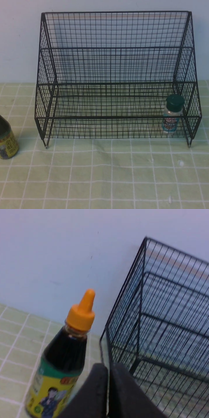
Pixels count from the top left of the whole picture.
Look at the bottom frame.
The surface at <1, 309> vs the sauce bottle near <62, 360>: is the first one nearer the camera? Nope.
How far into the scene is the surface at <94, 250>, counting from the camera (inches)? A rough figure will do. Roughly 21 inches.
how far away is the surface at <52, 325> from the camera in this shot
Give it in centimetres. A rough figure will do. Roughly 57 centimetres.
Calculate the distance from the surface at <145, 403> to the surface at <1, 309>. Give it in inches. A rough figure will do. Roughly 20 inches.
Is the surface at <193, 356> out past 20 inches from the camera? Yep.
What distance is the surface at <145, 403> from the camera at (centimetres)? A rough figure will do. Roughly 8 centimetres.
